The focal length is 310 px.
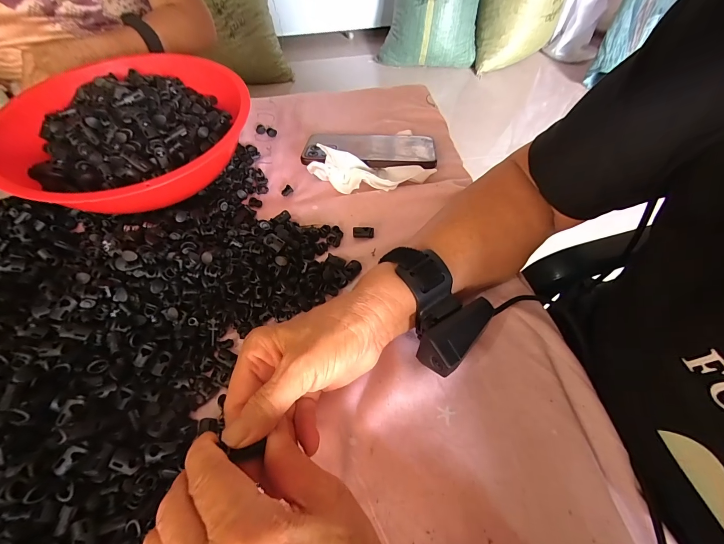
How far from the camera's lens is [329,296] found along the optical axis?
301 millimetres

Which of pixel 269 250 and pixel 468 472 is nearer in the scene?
pixel 468 472

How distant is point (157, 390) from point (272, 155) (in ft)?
0.987

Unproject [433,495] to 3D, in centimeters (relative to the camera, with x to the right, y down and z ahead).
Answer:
(5.1, 15.8, 22.2)

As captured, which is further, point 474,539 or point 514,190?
point 514,190

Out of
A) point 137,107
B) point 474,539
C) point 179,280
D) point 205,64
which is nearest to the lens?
point 474,539

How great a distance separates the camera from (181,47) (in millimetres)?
550

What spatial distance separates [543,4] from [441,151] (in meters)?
1.418

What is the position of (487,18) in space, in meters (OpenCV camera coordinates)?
(0.545, -1.100, 1.358)

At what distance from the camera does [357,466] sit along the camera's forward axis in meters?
0.232

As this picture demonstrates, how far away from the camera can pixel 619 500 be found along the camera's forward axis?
0.756 feet

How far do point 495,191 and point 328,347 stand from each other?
0.657 feet

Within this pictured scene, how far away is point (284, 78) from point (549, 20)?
114.6 cm

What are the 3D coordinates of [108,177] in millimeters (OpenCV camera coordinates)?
(-246, -92, 303)

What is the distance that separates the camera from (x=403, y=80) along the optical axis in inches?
61.32

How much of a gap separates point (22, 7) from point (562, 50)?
1.851 metres

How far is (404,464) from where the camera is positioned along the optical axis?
0.761 feet

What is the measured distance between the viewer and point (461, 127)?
5.134 ft

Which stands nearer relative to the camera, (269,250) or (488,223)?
(488,223)

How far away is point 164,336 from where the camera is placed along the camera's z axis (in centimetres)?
27.1

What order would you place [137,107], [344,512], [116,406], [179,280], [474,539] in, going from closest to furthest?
1. [344,512]
2. [474,539]
3. [116,406]
4. [179,280]
5. [137,107]

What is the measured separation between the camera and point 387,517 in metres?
0.217

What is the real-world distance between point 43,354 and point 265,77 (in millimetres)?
1523
